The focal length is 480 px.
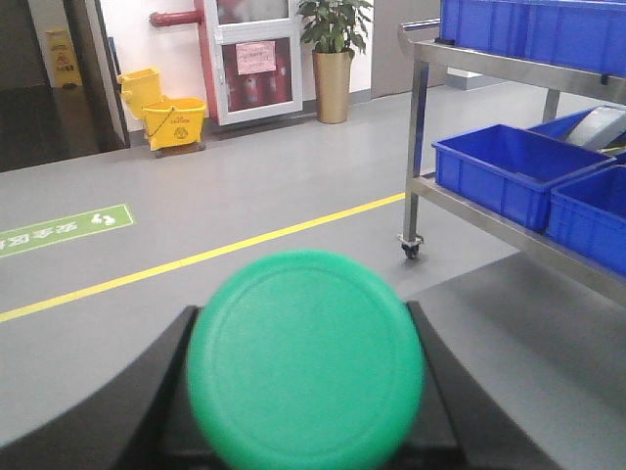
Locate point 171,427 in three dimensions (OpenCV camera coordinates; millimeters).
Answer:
(-22, 37, 85)

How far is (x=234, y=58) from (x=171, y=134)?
0.692 m

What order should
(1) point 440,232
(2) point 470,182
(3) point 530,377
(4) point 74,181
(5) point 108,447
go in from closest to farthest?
(5) point 108,447, (3) point 530,377, (2) point 470,182, (1) point 440,232, (4) point 74,181

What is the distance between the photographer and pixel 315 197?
103.88 inches

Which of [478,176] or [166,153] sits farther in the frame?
[166,153]

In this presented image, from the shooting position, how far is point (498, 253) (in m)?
2.064

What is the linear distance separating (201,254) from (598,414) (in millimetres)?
1561

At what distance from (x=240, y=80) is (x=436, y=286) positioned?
2.227 metres

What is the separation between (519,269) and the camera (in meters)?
1.956

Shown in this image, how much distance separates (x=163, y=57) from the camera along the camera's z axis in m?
3.364

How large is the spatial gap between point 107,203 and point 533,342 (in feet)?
7.195

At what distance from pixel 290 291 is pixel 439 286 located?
6.217 feet

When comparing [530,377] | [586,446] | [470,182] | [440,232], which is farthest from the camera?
[440,232]

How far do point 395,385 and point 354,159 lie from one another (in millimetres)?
3091

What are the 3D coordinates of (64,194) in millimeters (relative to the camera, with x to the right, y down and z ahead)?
(-1374, -110, 2848)

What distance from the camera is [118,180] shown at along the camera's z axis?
2.990 metres

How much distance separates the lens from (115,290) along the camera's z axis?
1.965 m

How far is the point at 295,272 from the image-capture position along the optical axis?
0.303 ft

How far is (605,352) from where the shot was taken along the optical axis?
1534 mm

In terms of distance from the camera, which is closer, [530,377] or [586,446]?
[586,446]

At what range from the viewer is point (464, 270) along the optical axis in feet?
6.455

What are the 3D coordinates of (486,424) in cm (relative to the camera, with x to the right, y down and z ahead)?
(2.9, 3.3, 7.5)
